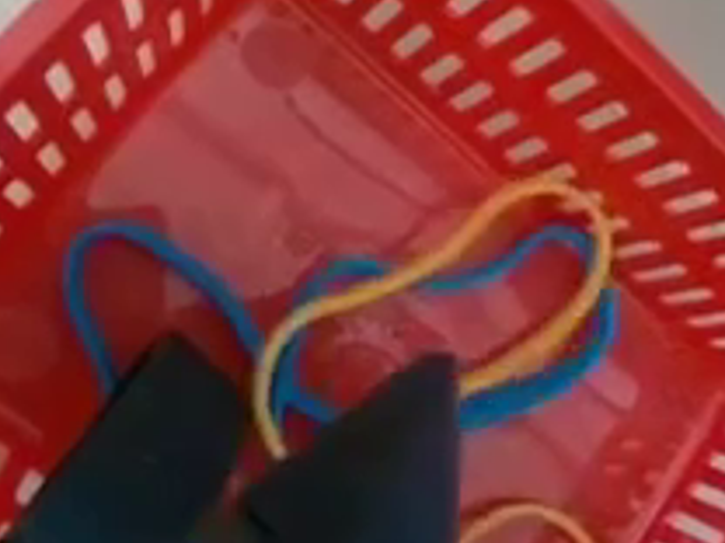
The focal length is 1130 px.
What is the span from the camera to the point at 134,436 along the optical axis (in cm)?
16.5

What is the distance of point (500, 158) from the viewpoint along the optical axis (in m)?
0.21

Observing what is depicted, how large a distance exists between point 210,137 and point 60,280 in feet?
0.11

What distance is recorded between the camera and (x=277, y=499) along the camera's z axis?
76 mm

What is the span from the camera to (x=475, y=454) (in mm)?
212

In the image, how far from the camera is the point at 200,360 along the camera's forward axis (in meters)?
0.18

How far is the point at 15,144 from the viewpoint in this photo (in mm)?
159

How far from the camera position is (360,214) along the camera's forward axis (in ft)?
0.68

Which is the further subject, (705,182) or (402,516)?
(705,182)

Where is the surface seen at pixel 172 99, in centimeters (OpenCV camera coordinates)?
(-3.1, -3.0, 19.9)

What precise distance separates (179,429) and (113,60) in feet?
0.18

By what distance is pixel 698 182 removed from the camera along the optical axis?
17.3cm

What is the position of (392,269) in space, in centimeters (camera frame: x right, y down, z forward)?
(0.6, -0.1, 20.6)

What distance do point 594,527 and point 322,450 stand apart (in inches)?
5.76

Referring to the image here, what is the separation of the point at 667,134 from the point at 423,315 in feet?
0.20

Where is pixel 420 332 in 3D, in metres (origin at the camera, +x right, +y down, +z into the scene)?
(0.011, 0.011, 0.209)

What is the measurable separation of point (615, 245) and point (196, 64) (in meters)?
0.08

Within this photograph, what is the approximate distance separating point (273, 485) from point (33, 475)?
0.12 meters

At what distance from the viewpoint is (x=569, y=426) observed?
21.6 centimetres
